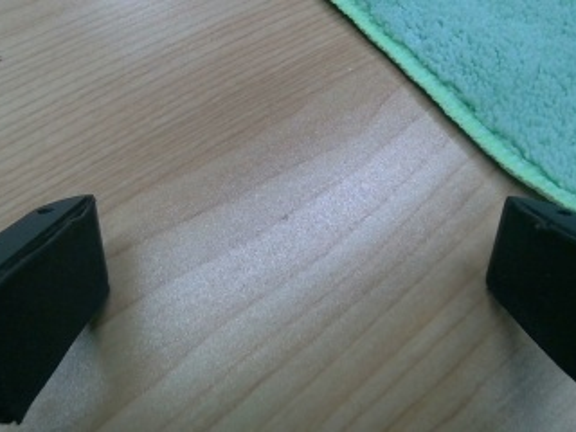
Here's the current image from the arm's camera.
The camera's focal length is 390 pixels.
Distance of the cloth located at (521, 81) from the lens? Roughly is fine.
~12 centimeters
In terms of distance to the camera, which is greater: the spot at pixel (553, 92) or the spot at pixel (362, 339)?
the spot at pixel (553, 92)
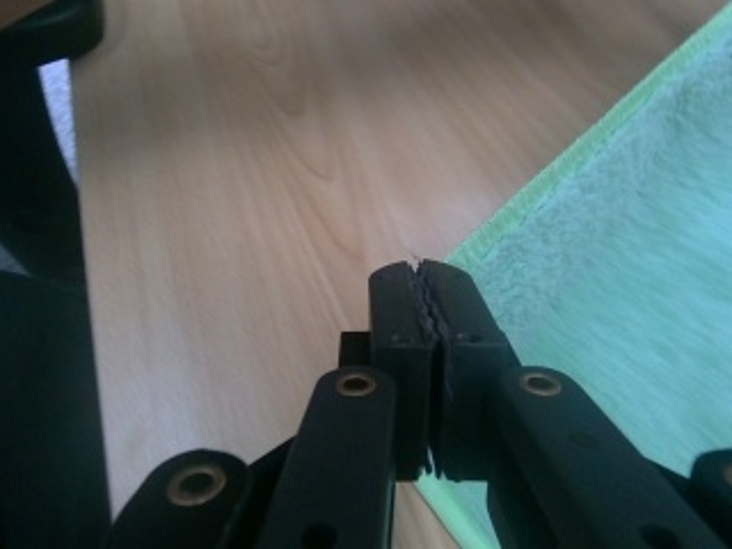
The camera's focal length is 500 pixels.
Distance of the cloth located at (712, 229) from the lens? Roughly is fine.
~17 centimeters
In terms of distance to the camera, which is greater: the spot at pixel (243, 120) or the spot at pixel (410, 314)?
the spot at pixel (243, 120)
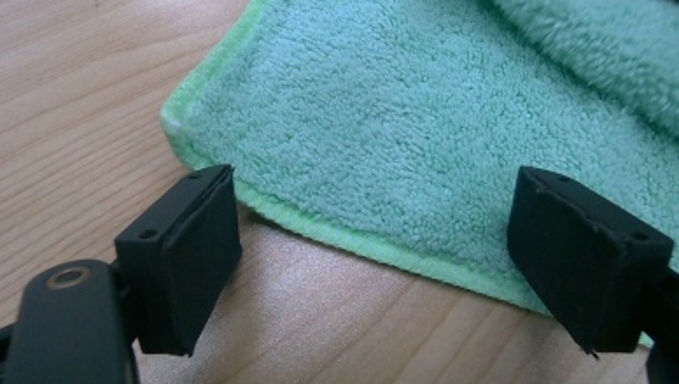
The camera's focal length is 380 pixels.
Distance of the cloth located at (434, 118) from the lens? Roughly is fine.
~10 centimeters
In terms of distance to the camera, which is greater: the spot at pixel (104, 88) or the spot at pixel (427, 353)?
the spot at pixel (104, 88)
